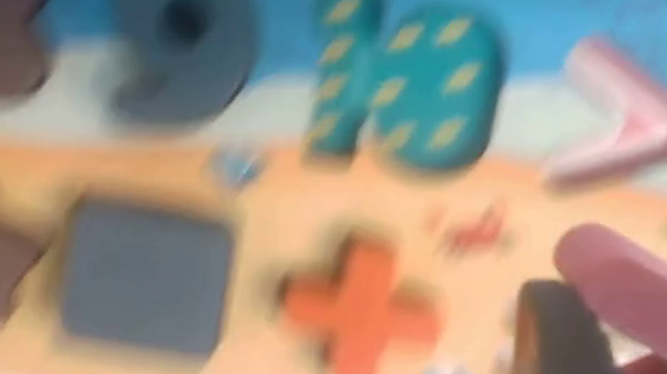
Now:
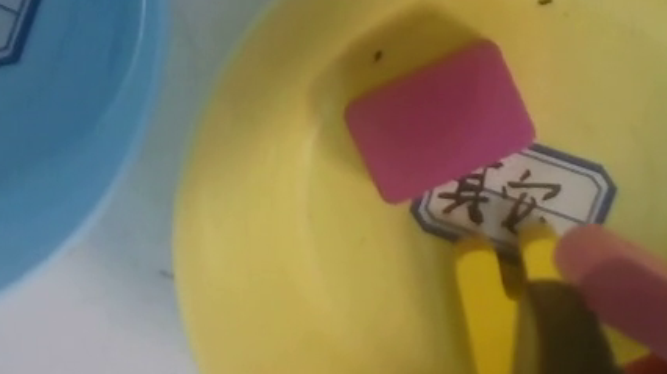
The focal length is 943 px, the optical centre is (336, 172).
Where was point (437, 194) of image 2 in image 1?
out of view
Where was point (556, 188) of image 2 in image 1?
out of view
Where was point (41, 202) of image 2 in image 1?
out of view
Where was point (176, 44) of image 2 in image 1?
out of view
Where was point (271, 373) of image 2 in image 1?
out of view
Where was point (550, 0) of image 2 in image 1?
out of view
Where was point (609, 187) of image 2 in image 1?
out of view
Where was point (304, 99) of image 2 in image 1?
out of view
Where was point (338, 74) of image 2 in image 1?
out of view
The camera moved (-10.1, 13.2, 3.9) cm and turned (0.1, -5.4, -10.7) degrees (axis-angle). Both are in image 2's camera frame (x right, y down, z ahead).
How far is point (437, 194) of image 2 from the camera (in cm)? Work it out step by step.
Match in image 1: out of view, so can't triangulate
Estimated depth ≈ 19.6 cm
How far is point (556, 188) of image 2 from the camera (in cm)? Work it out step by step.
Match in image 1: out of view, so can't triangulate
Estimated depth ≈ 19.5 cm
